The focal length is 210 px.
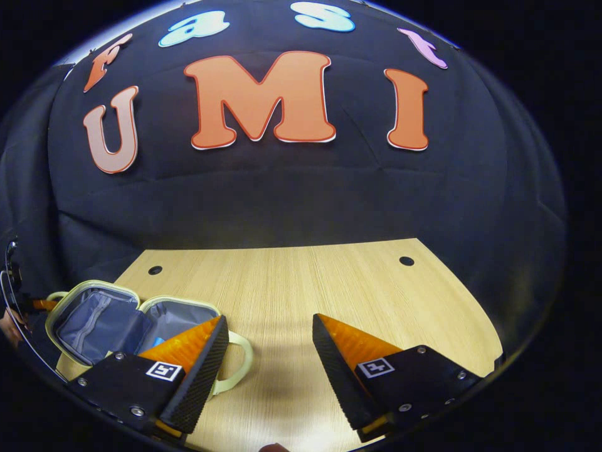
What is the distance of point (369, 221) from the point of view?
653mm

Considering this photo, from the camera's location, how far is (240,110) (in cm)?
41.1

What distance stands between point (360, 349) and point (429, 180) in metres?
0.679

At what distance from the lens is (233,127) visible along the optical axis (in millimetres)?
435

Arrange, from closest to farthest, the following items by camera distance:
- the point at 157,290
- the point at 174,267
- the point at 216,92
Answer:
the point at 216,92 → the point at 157,290 → the point at 174,267

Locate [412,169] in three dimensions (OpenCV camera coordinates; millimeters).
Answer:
(352, -202, 553)

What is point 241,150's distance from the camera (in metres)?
0.475

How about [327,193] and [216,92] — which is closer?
[216,92]

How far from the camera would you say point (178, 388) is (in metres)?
0.046

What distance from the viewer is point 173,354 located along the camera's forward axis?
7.3 centimetres

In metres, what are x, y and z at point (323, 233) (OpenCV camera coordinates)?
(0.074, 0.026, 0.662)

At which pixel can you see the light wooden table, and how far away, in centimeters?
(301,282), 53.6 centimeters

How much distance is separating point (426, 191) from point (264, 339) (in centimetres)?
68.7

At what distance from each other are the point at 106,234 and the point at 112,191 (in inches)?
9.29

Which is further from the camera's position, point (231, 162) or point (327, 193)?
point (327, 193)

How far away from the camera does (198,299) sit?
0.443 metres

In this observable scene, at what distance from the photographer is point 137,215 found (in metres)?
0.527

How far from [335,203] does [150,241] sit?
2.123 ft
